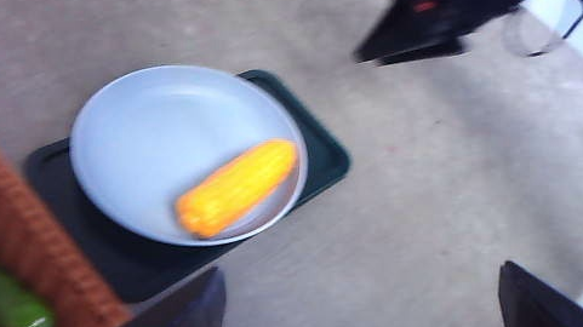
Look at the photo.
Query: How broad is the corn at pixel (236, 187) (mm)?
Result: ~50 millimeters
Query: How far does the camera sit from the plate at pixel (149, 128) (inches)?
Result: ~21.4 inches
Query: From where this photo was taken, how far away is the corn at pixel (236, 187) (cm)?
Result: ~50.3 centimeters
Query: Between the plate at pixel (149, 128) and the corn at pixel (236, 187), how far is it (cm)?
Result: ~11.6 centimeters
